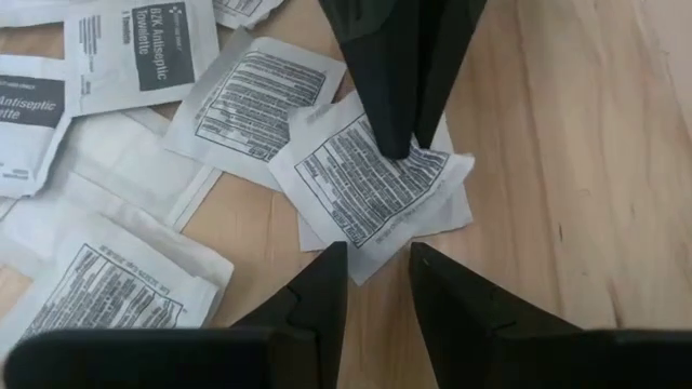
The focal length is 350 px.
Question: Taking 7 in as the threshold, is the spot at pixel [457, 210] beyond it from the camera?
Answer: No

Question: If I'm looking through this camera, how far away is the spot at pixel [69, 150] in inches? Leave out the unit.
Answer: 4.7

Question: How much further away from here is the spot at pixel [273, 306] than the spot at pixel [574, 363] in inches? Leave out the unit.
Answer: 1.0

Question: Camera distance of the spot at pixel [576, 135] in inches? Leave out the unit.
Answer: 4.7

Question: how far away is the spot at pixel [273, 306] from the spot at pixel [205, 268]
Use inches. Leave out the unit.
Answer: 2.0

Question: The spot at pixel [144, 157]: less than 7.6 in from camera?
Answer: Yes

Question: At what distance from the camera does the spot at pixel [205, 268] appear in inches? Leave out the unit.
Answer: 4.2

